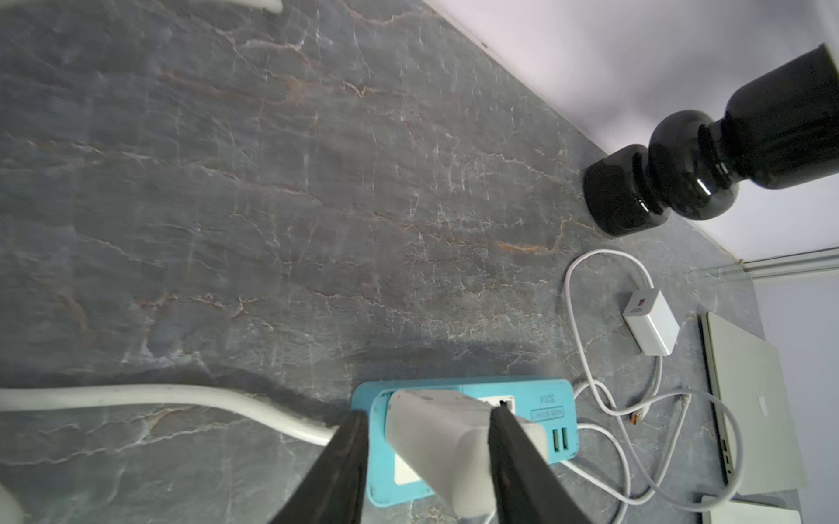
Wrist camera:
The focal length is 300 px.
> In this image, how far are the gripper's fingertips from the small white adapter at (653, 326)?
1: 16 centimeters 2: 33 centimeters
2
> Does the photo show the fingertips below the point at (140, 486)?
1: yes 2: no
2
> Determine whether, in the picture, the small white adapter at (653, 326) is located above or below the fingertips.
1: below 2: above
2
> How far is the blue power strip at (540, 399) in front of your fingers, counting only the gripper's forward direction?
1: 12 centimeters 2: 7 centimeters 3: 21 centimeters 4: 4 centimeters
2
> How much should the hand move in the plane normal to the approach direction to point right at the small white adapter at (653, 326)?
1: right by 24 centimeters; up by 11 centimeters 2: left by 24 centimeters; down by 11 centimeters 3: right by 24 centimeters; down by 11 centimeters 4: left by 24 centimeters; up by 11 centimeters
3
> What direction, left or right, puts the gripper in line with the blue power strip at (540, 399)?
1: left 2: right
2
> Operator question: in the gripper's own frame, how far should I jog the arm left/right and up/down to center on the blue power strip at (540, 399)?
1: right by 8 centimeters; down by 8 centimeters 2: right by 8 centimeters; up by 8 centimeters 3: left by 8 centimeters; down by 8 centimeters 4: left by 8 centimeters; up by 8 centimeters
1
